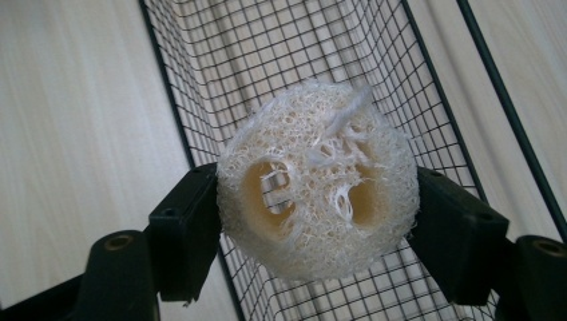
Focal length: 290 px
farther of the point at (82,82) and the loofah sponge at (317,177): the point at (82,82)
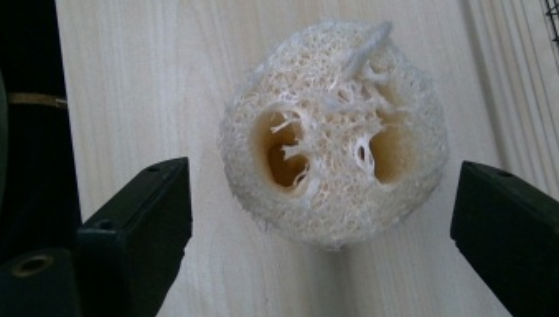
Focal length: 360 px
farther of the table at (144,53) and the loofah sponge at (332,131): the table
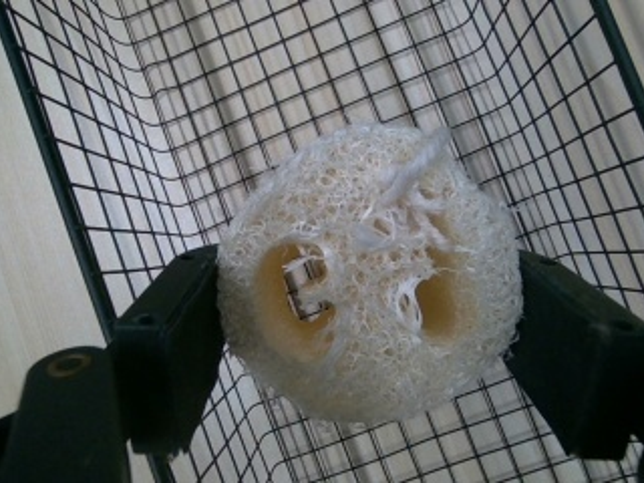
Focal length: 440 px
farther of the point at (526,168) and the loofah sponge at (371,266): the point at (526,168)
